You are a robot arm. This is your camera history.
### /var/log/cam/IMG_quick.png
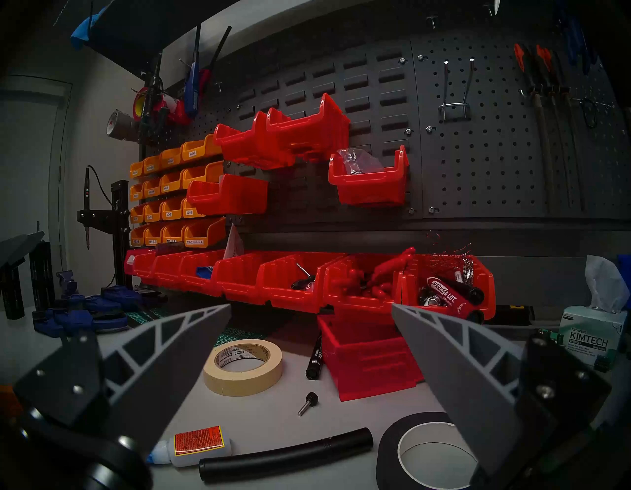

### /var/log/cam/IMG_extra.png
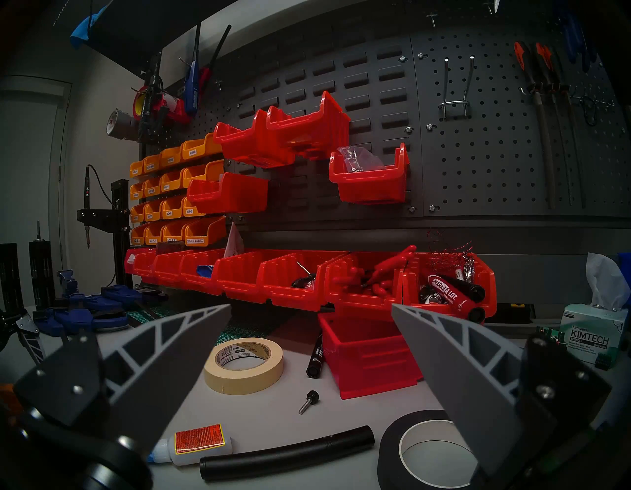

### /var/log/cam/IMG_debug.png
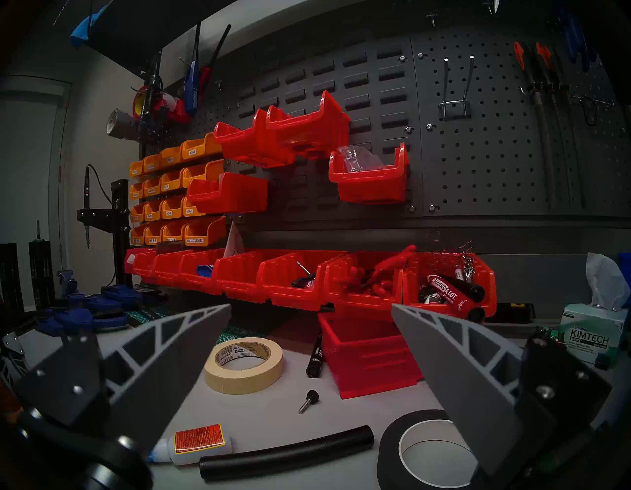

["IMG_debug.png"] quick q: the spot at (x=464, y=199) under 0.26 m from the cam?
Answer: Nope.
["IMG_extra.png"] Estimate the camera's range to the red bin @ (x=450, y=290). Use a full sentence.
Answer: The distance from the camera to the red bin @ (x=450, y=290) is 0.262 m.
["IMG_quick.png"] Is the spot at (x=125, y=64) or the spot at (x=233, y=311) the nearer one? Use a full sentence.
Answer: The nearer to the camera, of the spot at (x=125, y=64) and the spot at (x=233, y=311), is the spot at (x=233, y=311).
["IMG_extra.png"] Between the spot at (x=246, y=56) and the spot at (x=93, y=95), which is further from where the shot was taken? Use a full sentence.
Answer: Between the spot at (x=93, y=95) and the spot at (x=246, y=56), the object deeper in the scene is the spot at (x=93, y=95).
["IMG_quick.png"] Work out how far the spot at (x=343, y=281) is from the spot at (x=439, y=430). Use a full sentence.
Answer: The 3D distance between the spot at (x=343, y=281) and the spot at (x=439, y=430) comes to 0.198 m.
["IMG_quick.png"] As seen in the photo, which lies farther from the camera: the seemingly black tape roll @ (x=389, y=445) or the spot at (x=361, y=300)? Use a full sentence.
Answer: Of the seemingly black tape roll @ (x=389, y=445) and the spot at (x=361, y=300), the more remote from the camera is the spot at (x=361, y=300).
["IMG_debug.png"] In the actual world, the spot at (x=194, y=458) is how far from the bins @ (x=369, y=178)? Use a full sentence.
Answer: From the spot at (x=194, y=458) to the bins @ (x=369, y=178) it is 0.359 m.
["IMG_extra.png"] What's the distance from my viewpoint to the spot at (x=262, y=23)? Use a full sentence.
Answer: In camera coordinates, the spot at (x=262, y=23) has a depth of 0.688 m.
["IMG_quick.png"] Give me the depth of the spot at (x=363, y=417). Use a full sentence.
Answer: Looking through the camera, the spot at (x=363, y=417) is about 0.246 m away.
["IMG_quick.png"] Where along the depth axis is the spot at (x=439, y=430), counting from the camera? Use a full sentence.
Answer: The spot at (x=439, y=430) lies at roughly 0.192 m from the camera.
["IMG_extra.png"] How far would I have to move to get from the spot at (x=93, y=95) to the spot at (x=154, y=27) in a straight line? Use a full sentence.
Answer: The segment joining the spot at (x=93, y=95) and the spot at (x=154, y=27) has a length of 1.314 m.
